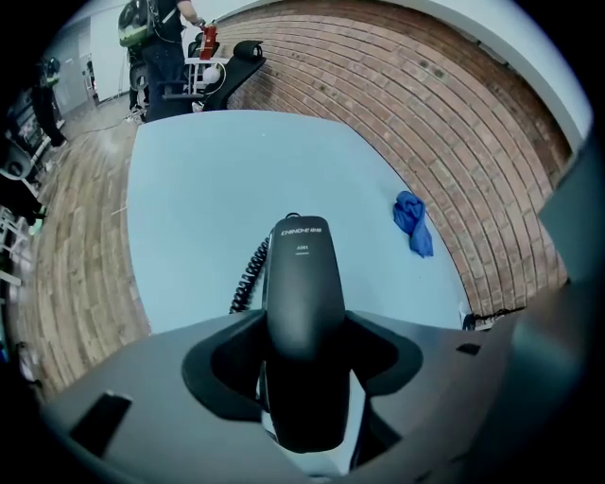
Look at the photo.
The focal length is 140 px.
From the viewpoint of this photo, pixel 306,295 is 8.3 centimeters away.
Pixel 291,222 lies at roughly 10.7 centimeters from the camera.
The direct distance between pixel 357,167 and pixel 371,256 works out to 27.1 centimeters.
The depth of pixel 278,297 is 8.4 centimeters.
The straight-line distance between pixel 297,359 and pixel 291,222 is 9.1 centimeters.
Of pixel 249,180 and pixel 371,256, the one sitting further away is pixel 371,256.
